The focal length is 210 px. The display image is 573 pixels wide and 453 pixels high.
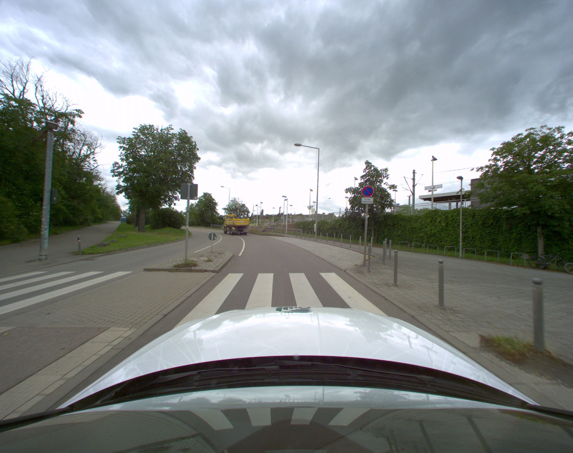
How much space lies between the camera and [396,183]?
23.2 meters

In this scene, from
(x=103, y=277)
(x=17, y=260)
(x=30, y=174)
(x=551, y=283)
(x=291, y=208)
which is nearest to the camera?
(x=103, y=277)

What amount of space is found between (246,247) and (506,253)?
19.6 meters

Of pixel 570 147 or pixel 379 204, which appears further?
pixel 379 204

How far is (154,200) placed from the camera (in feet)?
92.3

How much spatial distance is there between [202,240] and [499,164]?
25.4 meters

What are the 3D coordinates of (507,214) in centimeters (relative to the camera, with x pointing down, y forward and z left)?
(-81, 1644, -1664)

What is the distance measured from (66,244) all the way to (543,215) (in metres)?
32.0

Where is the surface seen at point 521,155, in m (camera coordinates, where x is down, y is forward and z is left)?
(-4.24, 13.28, -14.31)

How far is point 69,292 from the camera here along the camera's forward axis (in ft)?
16.6

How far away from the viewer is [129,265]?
28.5 feet

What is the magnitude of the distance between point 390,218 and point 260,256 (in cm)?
1858

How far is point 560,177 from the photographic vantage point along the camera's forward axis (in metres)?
12.2

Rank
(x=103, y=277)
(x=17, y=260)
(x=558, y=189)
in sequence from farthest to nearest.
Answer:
(x=558, y=189) > (x=17, y=260) > (x=103, y=277)

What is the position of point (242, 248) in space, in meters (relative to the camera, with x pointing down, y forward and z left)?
(1.57, 14.79, 3.29)

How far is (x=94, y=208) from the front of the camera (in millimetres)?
50784

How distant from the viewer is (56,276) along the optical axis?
22.1 ft

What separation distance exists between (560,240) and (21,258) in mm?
29734

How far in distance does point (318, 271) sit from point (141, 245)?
13.2 metres

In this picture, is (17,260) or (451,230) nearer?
(17,260)

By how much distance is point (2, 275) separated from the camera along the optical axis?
688cm

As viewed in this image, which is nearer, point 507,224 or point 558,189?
point 558,189

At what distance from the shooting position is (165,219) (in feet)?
115
